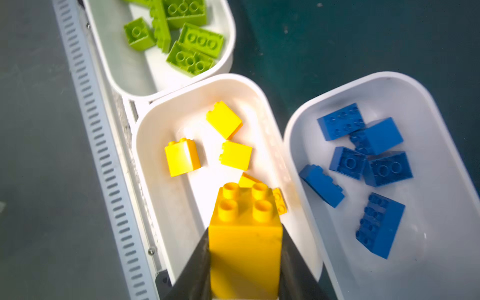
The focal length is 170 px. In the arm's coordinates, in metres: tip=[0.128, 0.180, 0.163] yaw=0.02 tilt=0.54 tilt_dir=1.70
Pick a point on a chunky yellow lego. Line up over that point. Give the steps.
Chunky yellow lego: at (245, 234)
Spot straight below the gripper: (239, 236)
Gap right in the image ≈ 0.003 m
Gap up in the image ≈ 0.011 m
Image right, in the arm's axes = (cos(yaw), sin(yaw)) = (cos(0.02), sin(0.02)) = (1.000, 0.020)
Image up, in the arm's axes = (-sin(yaw), cos(yaw)) = (-0.020, 1.000)
Move = gap right · image right + gap up · image up = 0.003 · (1.000, 0.020) + 0.011 · (-0.020, 1.000) = (0.003, 0.011) m
Target = tip + move = (0.128, 0.180) + (0.003, 0.011) = (0.131, 0.191) m
Length of the move = √(0.003² + 0.011²) = 0.011 m
Lined up already (within 0.02 m)? 0.011 < 0.02, so yes
